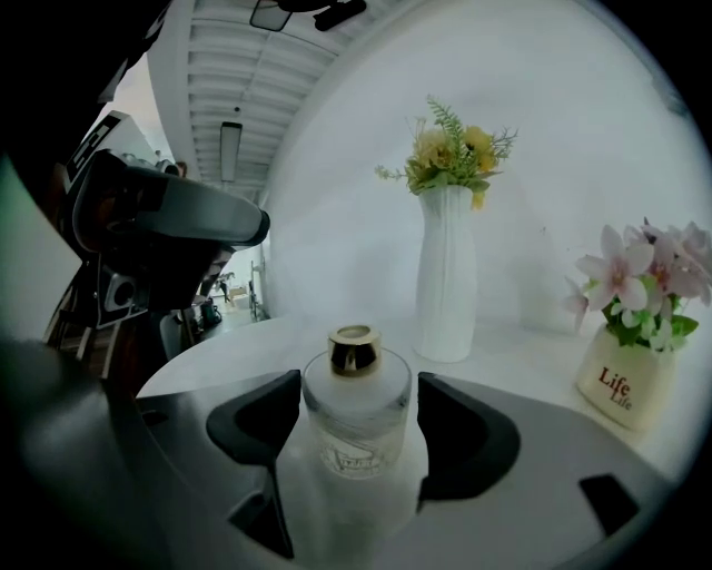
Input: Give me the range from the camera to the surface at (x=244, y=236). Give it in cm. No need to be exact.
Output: 9 centimetres
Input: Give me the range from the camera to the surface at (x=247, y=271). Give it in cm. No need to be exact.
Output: 325 centimetres
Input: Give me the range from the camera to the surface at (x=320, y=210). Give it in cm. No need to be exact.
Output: 93 centimetres
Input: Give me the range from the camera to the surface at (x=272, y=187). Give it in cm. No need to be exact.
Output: 196 centimetres
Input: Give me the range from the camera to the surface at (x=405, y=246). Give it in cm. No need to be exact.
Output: 53 centimetres
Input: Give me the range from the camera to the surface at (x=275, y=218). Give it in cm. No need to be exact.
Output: 182 centimetres
